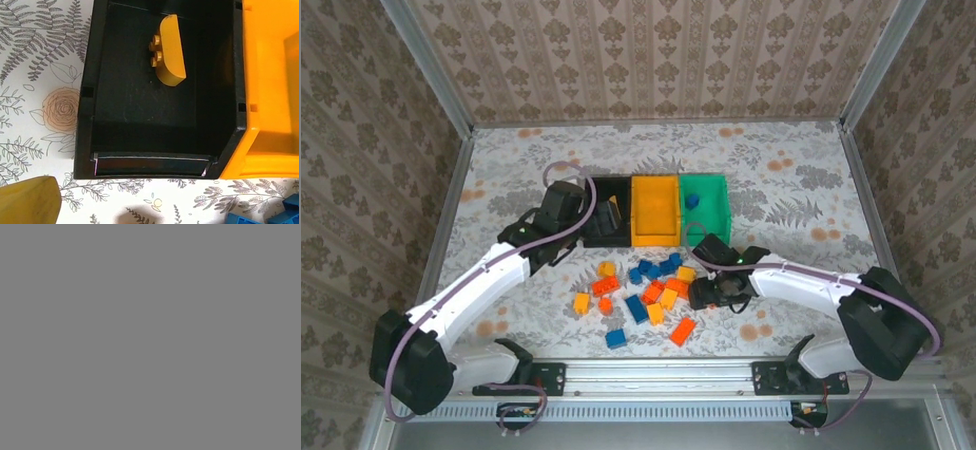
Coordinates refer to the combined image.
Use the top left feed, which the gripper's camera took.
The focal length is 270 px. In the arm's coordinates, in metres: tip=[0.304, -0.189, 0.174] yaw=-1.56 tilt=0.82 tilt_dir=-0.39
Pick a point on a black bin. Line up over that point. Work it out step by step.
Black bin: pixel (92, 62)
Where the gripper would land: (127, 177)
Error right in the image ≈ -0.035 m
Error up in the image ≈ 0.072 m
Image right, in the arm's axes = (cos(yaw), sin(yaw)) = (cos(-1.56), sin(-1.56)) = (0.011, -1.000)
Image up, in the arm's axes = (-sin(yaw), cos(yaw)) = (1.000, 0.011)
Move = error right * image right + error up * image up = -0.035 * (0.011, -1.000) + 0.072 * (1.000, 0.011) = (0.072, 0.036) m
New position = tip + move = (0.304, -0.189) + (0.072, 0.036) = (0.376, -0.153) m
Length of the move = sqrt(0.072^2 + 0.036^2) = 0.080 m
Lined up before the move (within 0.02 m)? 0.080 >= 0.02, so no
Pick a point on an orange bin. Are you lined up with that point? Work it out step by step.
Orange bin: pixel (286, 161)
Where the gripper would land: (127, 177)
Error right in the image ≈ 0.143 m
Error up in the image ≈ 0.010 m
Image right, in the arm's axes = (cos(yaw), sin(yaw)) = (cos(-1.56), sin(-1.56)) = (0.011, -1.000)
Image up, in the arm's axes = (-sin(yaw), cos(yaw)) = (1.000, 0.011)
Move = error right * image right + error up * image up = 0.143 * (0.011, -1.000) + 0.010 * (1.000, 0.011) = (0.012, -0.143) m
New position = tip + move = (0.304, -0.189) + (0.012, -0.143) = (0.316, -0.332) m
Length of the move = sqrt(0.012^2 + (-0.143)^2) = 0.144 m
Lined up (within 0.02 m)? 0.144 >= 0.02, so no
